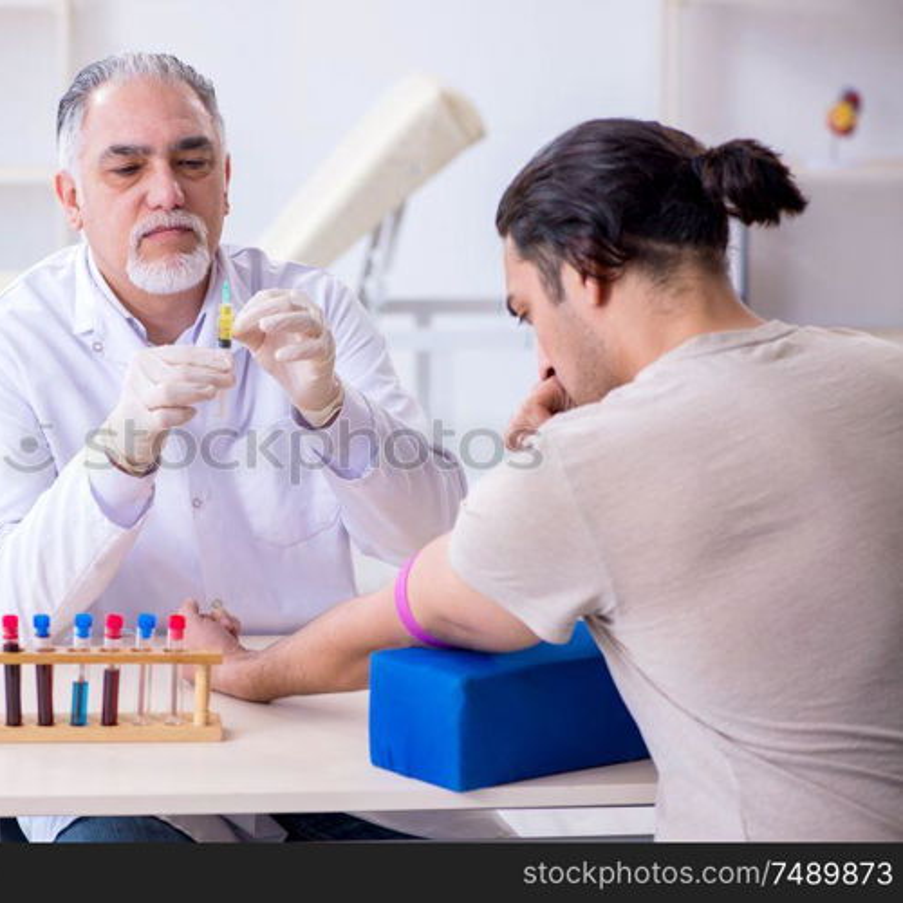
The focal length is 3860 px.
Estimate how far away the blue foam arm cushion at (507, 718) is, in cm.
344.9
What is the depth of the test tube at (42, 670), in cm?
354.0
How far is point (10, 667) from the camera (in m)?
3.542
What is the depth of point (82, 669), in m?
3.550
